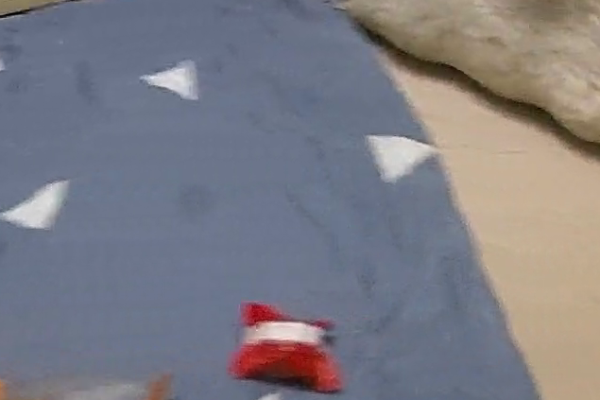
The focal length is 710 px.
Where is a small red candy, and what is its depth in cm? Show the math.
Position in the image: (282, 349)
Opposite edges: (284, 380), (295, 318)
Apparent size = √((295 - 284)² + (380 - 318)²) = 63 px
True size ≈ 2.6 cm
Depth = focal length × true size / apparent size = 710 × 2.6 / 63 = 29.3 cm
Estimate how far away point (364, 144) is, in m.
0.381
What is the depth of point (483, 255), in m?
0.344
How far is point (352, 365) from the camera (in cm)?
29.3
